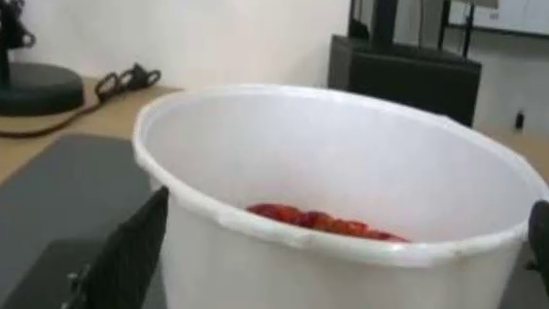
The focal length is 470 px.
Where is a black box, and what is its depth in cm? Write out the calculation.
Location: (423, 78)
Opposite edges: (330, 54), (476, 94)
Apparent size = sqrt((476 - 330)^2 + (94 - 54)^2) = 151 px
Physical size ≈ 21.5 cm
Depth = focal length * physical size / apparent size = 470 * 21.5 / 151 = 66.9 cm
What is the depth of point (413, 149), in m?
0.35
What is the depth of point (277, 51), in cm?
77.3
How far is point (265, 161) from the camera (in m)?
0.36
